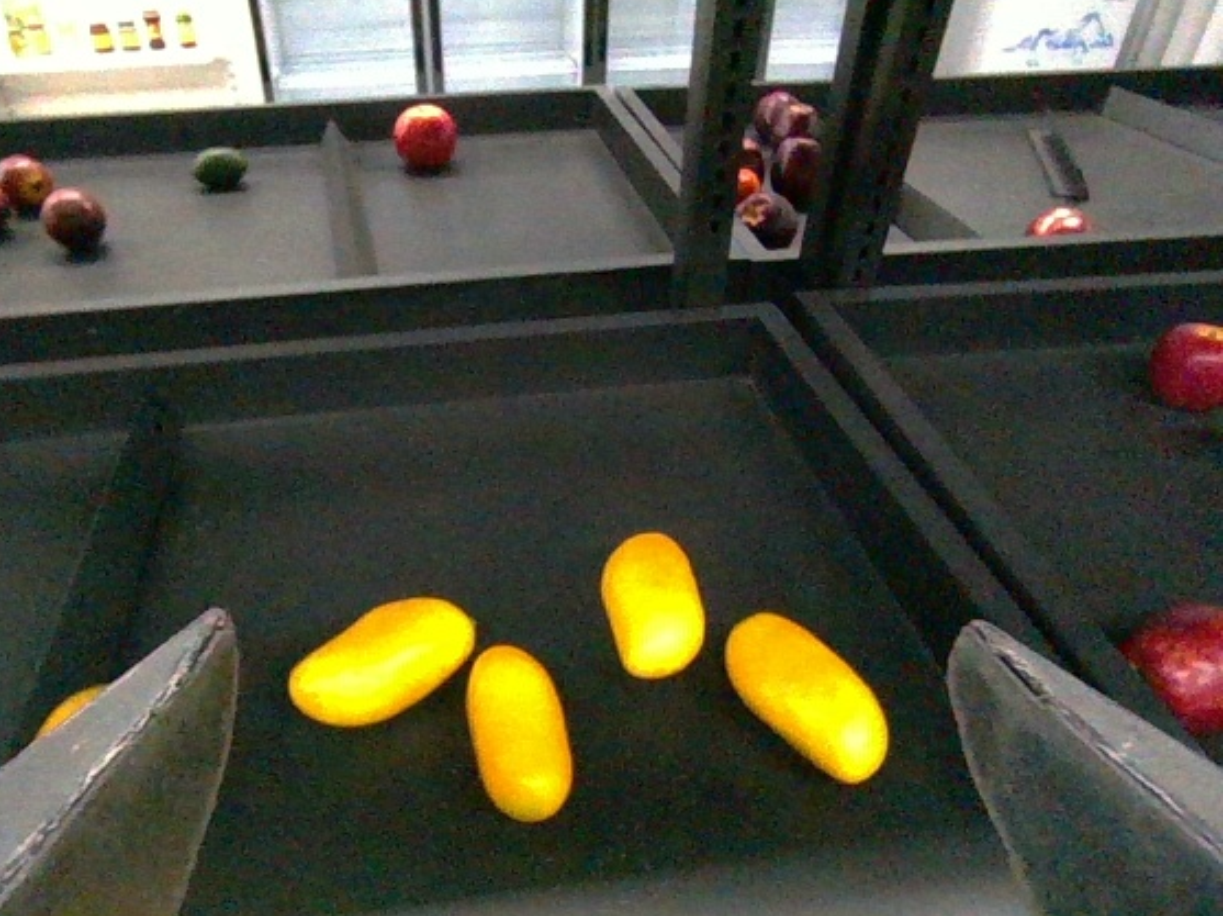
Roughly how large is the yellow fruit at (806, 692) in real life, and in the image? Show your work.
Physical size ≈ 11.8 cm
Endpoints: (734, 629), (883, 761)
Size in pixels = sqrt((883 - 734)^2 + (761 - 629)^2) = 199 px
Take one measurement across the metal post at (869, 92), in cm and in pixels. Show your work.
Physical size ≈ 8.2 cm
Endpoints: (833, 83), (922, 106)
Size in pixels = sqrt((922 - 833)^2 + (106 - 83)^2) = 92 px
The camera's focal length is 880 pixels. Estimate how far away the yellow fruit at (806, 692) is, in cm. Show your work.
Depth = focal length * physical size / size in pixels = 880 * 11.8 / 199 = 52.2 cm
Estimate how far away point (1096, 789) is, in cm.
7.7
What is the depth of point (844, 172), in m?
0.813
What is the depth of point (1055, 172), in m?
1.321
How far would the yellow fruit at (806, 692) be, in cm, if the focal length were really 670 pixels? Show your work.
Depth = focal length * physical size / size in pixels = 670 * 11.8 / 199 = 39.7 cm
